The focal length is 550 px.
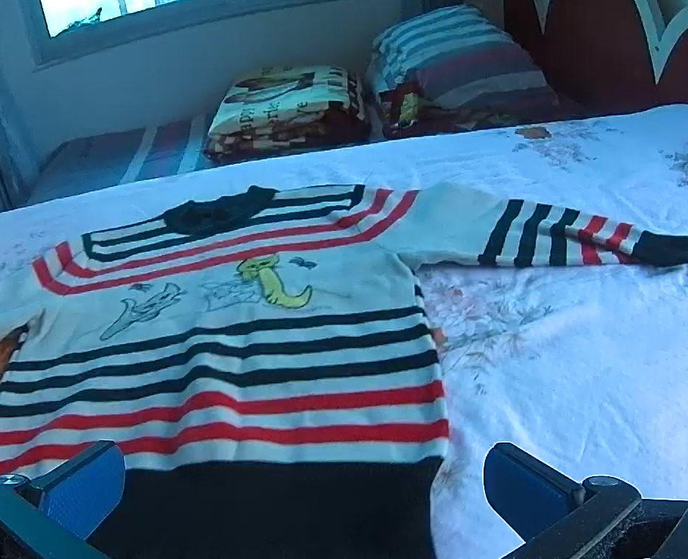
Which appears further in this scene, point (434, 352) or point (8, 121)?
point (8, 121)

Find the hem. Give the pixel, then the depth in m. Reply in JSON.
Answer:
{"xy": [278, 516], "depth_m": 0.346}

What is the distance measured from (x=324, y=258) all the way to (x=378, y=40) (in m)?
1.656

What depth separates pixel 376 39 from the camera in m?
2.015

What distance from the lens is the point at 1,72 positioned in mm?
1850

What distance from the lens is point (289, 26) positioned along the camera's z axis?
204.6cm

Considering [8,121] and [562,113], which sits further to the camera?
[8,121]

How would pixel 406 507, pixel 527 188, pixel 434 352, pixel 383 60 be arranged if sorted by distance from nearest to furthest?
pixel 406 507 < pixel 434 352 < pixel 527 188 < pixel 383 60

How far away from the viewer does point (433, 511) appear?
34.3cm

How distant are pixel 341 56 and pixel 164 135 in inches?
30.83

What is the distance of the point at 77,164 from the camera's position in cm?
186.8

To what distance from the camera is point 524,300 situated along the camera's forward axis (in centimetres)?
52.0

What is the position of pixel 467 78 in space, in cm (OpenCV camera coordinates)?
(38.5, -62.3, 157.9)

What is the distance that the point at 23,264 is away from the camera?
27.93 inches

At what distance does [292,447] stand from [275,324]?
0.503 feet

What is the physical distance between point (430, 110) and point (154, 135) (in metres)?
1.076

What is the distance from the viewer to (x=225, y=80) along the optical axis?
6.908 ft

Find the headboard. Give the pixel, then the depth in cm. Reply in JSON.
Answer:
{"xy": [630, 29], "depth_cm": 130.3}

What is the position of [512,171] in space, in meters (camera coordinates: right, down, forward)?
(0.247, -0.159, 0.763)
